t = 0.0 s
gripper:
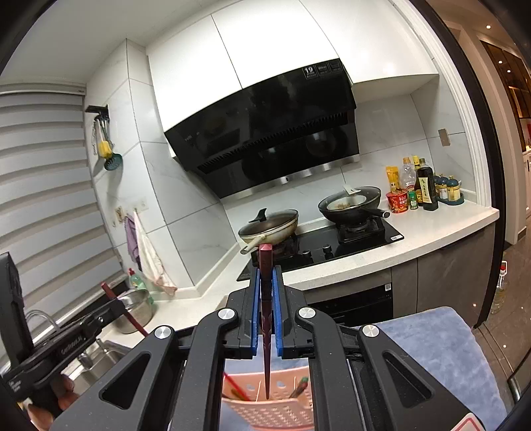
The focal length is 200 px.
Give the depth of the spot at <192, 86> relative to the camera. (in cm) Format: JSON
{"value_cm": 80}
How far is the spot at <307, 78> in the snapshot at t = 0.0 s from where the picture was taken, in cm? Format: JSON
{"value_cm": 69}
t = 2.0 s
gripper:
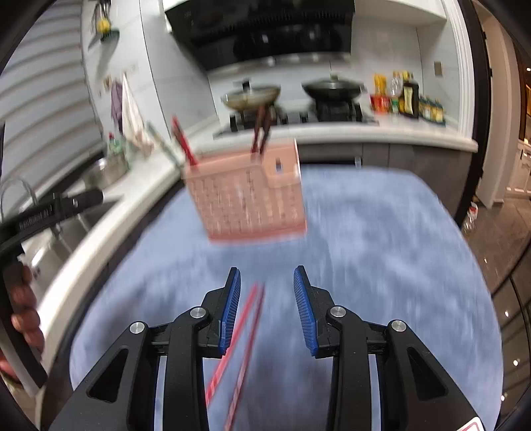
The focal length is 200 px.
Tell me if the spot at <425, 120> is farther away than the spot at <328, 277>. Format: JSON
{"value": true}
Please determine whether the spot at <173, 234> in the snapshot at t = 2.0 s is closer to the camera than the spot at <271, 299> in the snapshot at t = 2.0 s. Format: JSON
{"value": false}
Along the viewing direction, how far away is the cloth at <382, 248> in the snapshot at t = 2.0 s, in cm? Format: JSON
{"value_cm": 28}
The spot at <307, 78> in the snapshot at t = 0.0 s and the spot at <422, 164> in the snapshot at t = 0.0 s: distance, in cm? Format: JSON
{"value_cm": 69}
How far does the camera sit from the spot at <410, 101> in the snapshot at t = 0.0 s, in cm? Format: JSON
{"value_cm": 90}
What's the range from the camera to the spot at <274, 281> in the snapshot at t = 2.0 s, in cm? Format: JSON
{"value_cm": 28}
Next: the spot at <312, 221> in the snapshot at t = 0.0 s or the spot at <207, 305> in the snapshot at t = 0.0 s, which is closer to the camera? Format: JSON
{"value": "spot at <207, 305> in the snapshot at t = 0.0 s"}
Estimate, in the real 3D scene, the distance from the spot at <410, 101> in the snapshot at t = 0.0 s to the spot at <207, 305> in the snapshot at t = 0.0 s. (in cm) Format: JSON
{"value_cm": 163}
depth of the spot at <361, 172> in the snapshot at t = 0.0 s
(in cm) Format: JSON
{"value_cm": 112}
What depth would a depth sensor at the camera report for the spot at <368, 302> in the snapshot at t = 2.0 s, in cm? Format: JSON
{"value_cm": 22}
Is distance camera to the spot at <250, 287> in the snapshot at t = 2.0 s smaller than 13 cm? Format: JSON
{"value": false}
